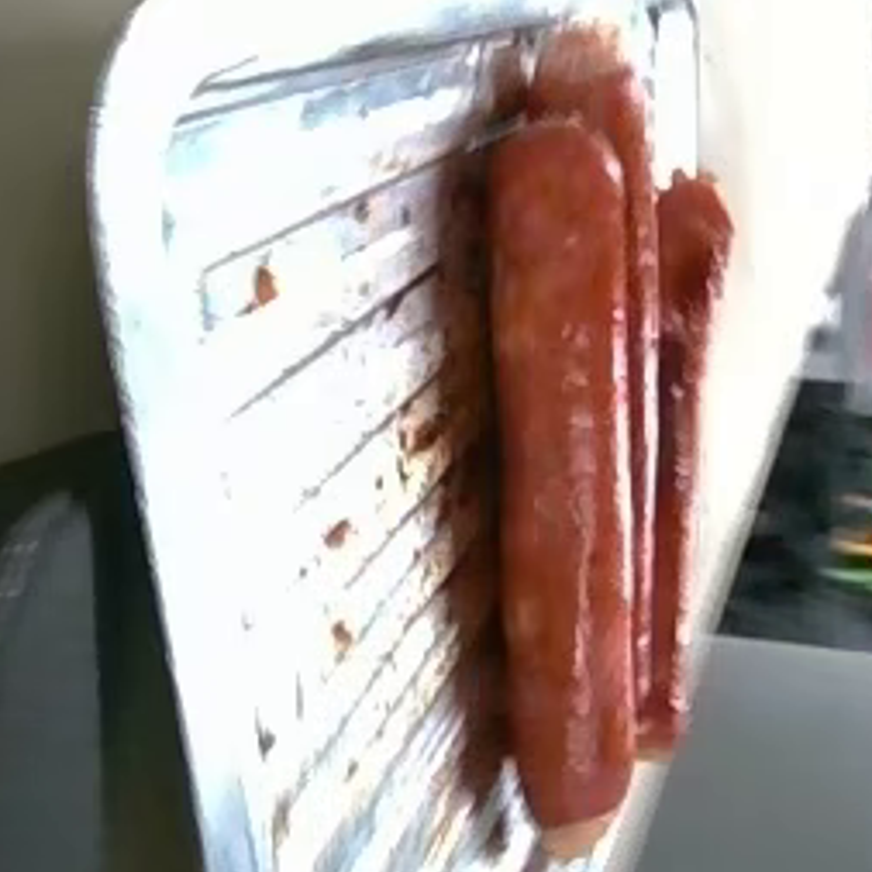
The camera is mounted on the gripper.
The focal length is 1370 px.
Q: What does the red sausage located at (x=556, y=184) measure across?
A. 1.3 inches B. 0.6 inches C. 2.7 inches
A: B. 0.6 inches
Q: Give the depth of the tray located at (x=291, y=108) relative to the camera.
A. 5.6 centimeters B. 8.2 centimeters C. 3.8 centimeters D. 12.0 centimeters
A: D. 12.0 centimeters
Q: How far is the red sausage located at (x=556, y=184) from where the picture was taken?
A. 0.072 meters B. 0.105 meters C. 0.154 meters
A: C. 0.154 meters
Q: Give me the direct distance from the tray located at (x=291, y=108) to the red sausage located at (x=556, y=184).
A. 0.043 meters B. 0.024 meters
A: A. 0.043 meters
